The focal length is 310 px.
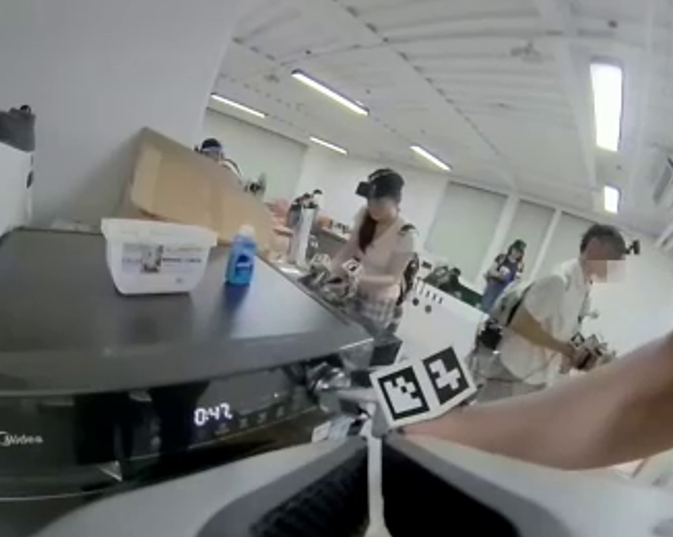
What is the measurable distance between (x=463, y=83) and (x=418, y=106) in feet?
3.430

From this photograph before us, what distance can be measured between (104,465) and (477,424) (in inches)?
15.38

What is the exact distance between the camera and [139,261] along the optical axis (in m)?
0.407

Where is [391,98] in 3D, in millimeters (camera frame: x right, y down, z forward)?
(687, -2275, 3824)

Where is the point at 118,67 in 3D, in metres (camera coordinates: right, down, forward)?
(-0.991, -0.905, 1.138)

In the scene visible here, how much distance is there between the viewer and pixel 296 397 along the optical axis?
40.5 centimetres

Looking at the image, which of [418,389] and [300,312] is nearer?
[418,389]

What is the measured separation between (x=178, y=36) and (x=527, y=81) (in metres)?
2.632

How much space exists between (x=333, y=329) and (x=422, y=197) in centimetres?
521.3

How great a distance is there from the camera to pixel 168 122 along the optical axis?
1433mm

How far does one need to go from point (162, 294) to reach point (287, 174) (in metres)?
5.574

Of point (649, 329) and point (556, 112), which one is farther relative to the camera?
point (649, 329)

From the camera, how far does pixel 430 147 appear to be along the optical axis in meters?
4.812

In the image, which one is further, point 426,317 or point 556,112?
point 426,317

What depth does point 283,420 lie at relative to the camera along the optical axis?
40.1 cm

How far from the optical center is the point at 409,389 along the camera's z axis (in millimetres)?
295

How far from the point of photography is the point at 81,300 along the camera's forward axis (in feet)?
1.166

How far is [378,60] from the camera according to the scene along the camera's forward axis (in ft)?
9.802

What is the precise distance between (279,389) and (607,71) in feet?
6.864

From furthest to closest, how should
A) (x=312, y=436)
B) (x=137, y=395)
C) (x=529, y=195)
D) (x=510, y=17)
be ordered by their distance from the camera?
(x=529, y=195), (x=510, y=17), (x=312, y=436), (x=137, y=395)

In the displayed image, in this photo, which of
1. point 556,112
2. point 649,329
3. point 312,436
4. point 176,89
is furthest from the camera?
point 649,329

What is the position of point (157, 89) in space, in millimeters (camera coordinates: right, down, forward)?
(-877, -867, 1319)

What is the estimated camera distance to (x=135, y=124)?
1304mm
